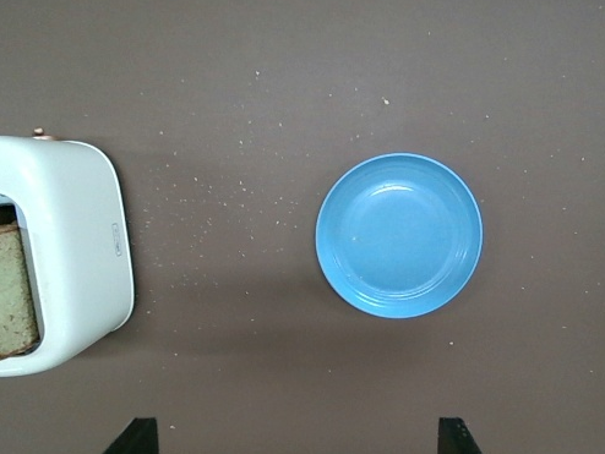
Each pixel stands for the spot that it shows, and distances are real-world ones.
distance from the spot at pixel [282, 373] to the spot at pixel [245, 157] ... 0.278 meters
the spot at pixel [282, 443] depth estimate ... 0.618 meters
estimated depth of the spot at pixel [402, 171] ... 0.559 meters
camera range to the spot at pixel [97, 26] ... 0.570 meters
